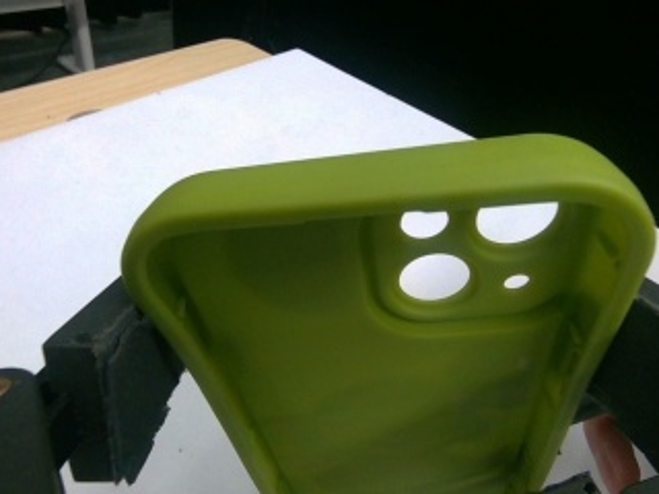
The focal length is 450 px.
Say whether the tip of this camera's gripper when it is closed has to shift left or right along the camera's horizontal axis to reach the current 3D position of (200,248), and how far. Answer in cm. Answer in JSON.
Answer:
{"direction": "left", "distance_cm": 3.3}

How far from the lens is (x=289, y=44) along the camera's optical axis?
1.465m

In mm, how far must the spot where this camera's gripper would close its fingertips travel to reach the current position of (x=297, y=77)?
404

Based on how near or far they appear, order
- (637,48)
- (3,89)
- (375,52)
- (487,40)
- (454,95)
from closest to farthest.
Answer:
(637,48) → (487,40) → (454,95) → (375,52) → (3,89)

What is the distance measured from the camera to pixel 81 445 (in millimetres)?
68

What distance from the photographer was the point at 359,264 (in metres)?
0.076

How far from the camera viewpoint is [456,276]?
303 millimetres

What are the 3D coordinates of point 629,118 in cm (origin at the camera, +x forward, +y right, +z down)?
(74.0, 50.5, -21.7)

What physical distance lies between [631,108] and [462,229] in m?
0.848

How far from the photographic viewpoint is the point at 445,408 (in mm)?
96

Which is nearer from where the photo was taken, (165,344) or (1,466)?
(1,466)

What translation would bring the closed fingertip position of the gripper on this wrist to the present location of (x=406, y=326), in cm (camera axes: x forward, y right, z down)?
(-2.8, 0.3, 0.9)

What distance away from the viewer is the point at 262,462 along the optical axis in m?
0.098

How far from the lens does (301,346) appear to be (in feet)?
0.280

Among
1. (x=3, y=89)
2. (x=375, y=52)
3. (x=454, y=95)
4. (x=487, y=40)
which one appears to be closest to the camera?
(x=487, y=40)

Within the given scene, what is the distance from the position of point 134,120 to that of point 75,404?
33.4 centimetres

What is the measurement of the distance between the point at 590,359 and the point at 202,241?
2.71 inches

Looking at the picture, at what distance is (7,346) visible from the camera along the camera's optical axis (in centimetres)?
20.6

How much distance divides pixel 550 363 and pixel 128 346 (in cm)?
7.8

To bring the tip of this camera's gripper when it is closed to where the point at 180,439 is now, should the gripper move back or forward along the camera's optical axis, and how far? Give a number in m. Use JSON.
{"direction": "forward", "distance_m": 0.081}

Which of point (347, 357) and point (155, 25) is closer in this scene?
point (347, 357)

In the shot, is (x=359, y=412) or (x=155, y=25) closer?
(x=359, y=412)

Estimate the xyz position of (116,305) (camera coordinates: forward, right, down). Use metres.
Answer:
(0.073, -0.035, 0.010)

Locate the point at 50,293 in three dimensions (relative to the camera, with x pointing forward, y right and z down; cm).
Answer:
(23.0, -14.4, 2.4)

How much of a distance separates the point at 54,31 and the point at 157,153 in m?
1.968

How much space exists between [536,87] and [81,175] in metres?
0.822

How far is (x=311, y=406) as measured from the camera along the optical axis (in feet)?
0.310
